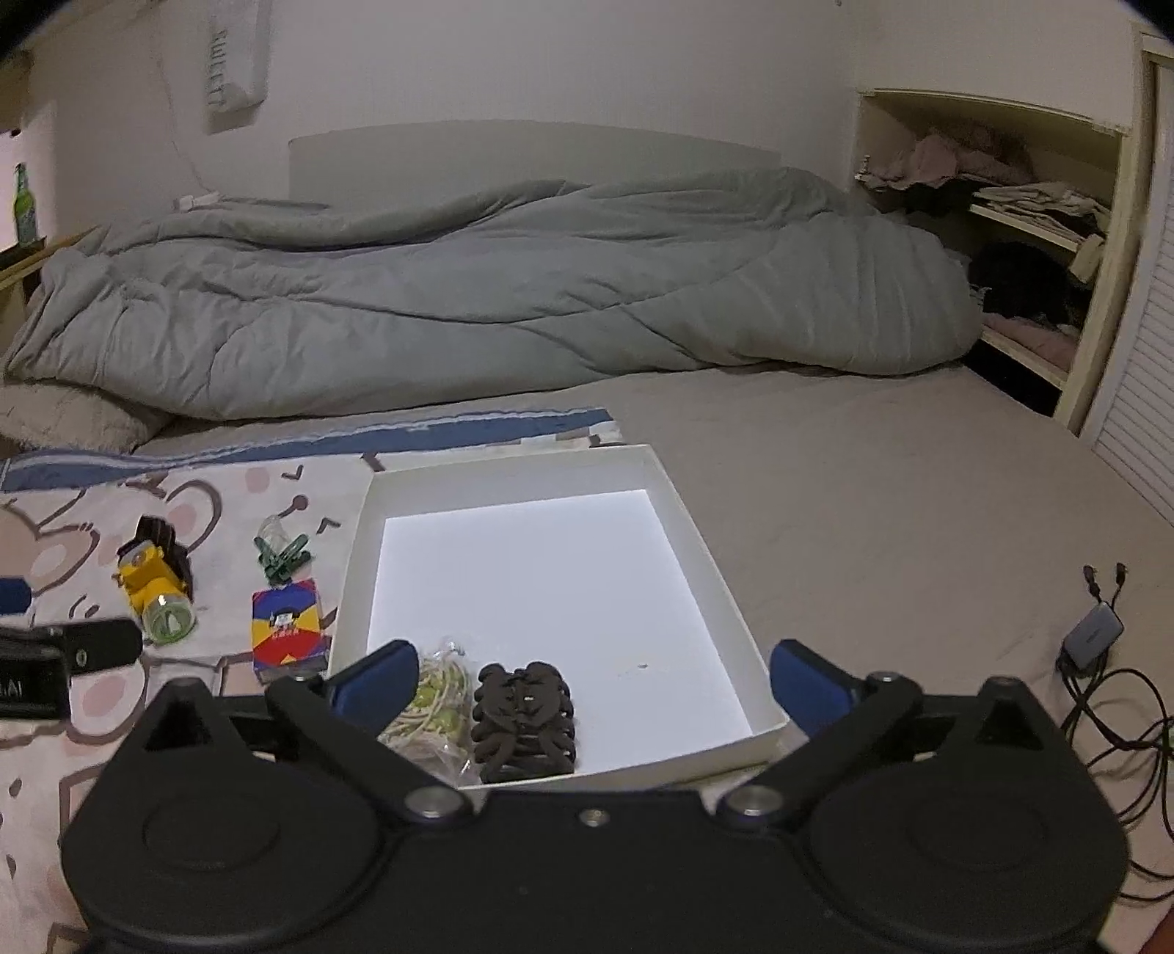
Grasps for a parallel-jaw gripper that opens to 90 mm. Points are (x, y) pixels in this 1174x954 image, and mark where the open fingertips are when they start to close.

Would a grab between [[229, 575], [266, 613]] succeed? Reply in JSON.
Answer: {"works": false, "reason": "misses"}

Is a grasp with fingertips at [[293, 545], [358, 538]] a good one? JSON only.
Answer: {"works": false, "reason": "slips"}

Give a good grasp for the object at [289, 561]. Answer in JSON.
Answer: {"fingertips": [[246, 567], [325, 556]]}

